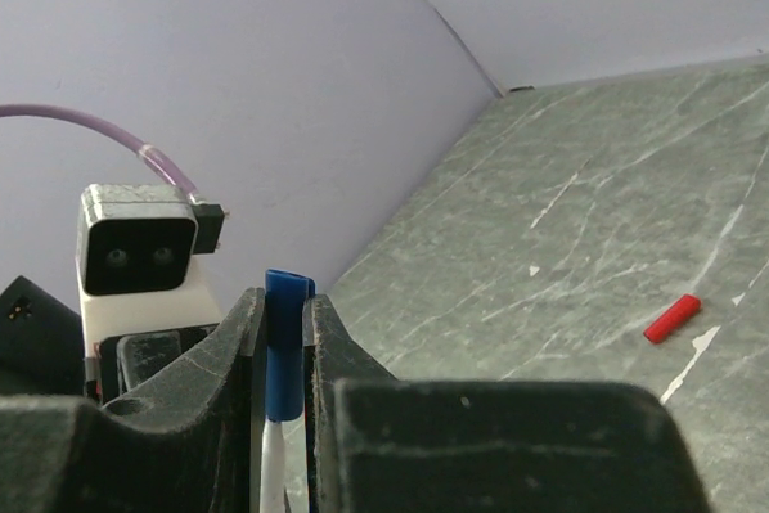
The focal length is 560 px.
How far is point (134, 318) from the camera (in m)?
0.227
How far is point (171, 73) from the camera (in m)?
0.732
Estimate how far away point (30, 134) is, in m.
0.687
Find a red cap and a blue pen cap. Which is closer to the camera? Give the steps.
Red cap: at (673, 318), depth ≈ 38.9 cm
Blue pen cap: at (284, 355), depth ≈ 14.9 cm
Depths: 14.9 < 38.9
Closer to the camera: blue pen cap
